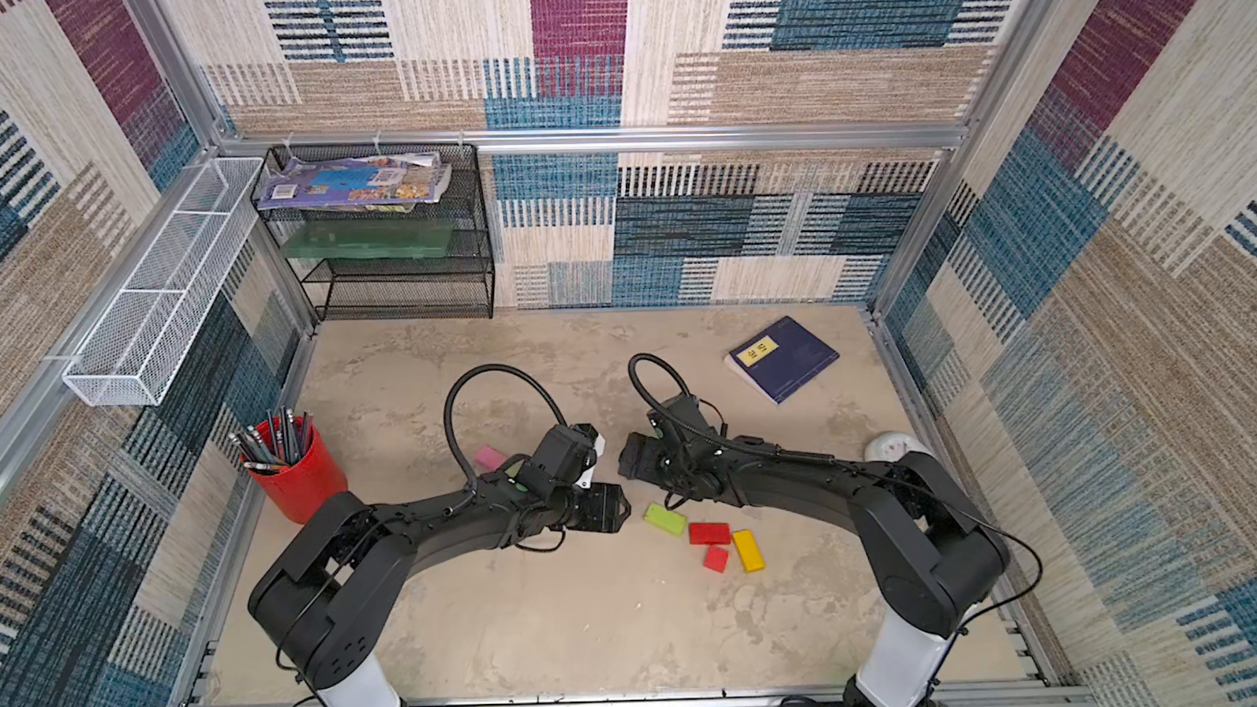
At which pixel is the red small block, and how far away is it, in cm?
(716, 559), 90.5 cm
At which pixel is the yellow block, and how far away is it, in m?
(751, 555), 0.902 m
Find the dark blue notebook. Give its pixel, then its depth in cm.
(784, 356), 114.8 cm
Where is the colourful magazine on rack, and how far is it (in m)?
(395, 181), 0.843 m
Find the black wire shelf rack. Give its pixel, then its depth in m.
(367, 231), 1.039 m
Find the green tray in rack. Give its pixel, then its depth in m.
(389, 239), 1.026 m
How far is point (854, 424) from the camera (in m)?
1.059
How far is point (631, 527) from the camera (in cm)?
93.9
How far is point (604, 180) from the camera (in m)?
1.049
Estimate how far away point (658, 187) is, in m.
1.066
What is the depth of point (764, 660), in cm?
81.9
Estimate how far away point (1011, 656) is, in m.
0.824
